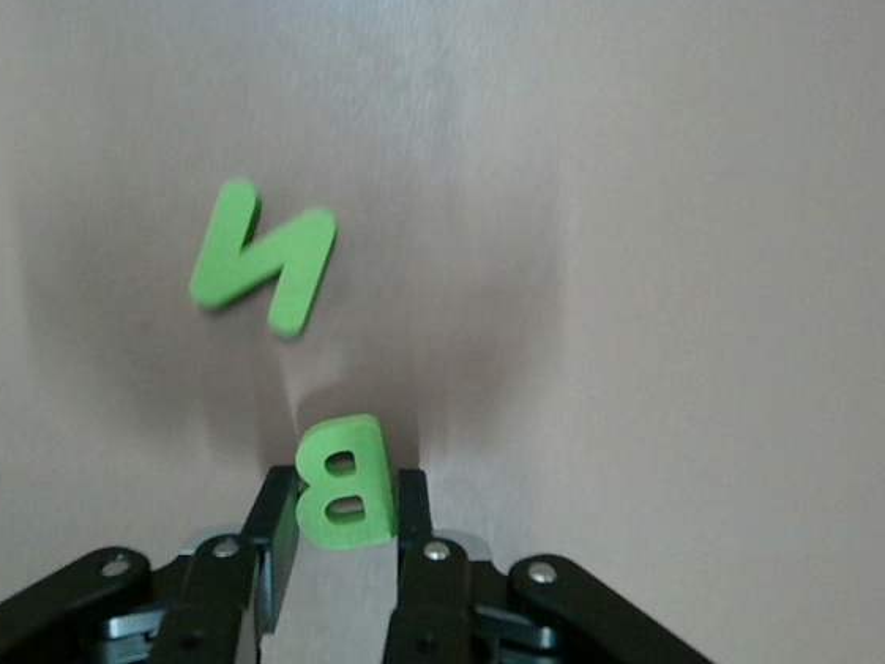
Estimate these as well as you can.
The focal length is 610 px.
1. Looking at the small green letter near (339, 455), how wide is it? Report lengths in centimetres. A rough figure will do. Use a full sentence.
The physical width of the small green letter near (339, 455) comes out to 2 cm.
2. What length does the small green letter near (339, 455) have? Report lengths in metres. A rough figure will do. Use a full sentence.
Tip to tip, the small green letter near (339, 455) measures about 0.03 m.
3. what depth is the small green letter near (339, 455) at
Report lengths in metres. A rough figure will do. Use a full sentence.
The range from the camera to the small green letter near (339, 455) is 0.16 m.
